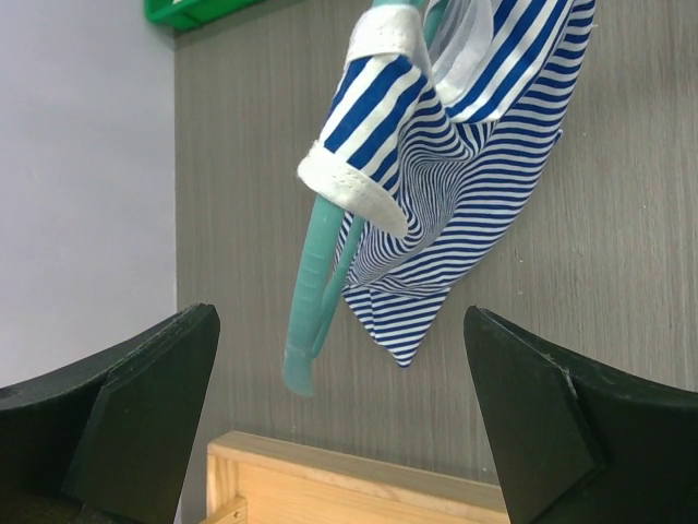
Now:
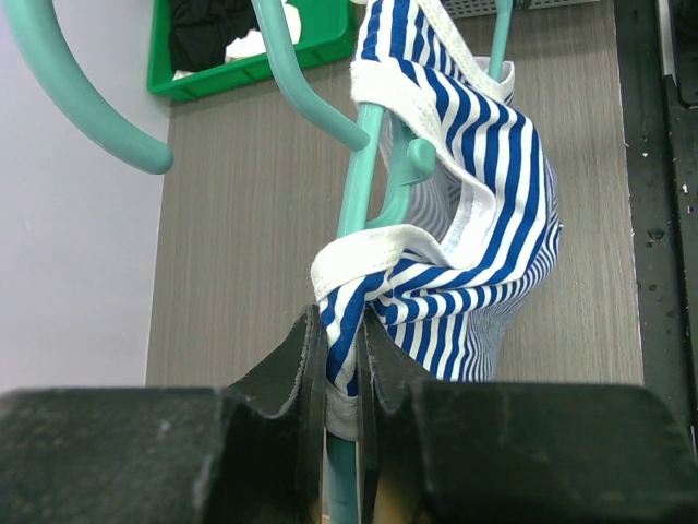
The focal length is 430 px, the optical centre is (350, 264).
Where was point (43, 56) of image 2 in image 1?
moved
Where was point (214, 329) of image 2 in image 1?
[240, 276]
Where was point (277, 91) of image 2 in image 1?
[288, 7]
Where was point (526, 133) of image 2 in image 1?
out of view
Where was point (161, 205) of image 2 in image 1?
[175, 148]
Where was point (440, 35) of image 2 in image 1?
out of view
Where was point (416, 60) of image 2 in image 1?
out of view
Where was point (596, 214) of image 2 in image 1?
[671, 123]
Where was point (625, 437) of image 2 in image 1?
on the gripper
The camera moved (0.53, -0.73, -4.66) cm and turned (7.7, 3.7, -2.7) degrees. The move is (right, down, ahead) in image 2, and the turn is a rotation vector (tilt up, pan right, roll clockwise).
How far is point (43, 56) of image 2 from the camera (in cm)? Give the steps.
Match in image 1: it moved, so can't triangulate
Depth ≈ 6.8 cm
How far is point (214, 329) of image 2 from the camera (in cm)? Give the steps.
Match in image 1: (240, 276)
Lens distortion: small
Without the rotation = (240, 276) rotated by (-7.7, -3.7, 2.7) degrees = (206, 329)
Shift in x = 206 - 214 = -8 px, too small to triangulate
Depth ≈ 66.7 cm
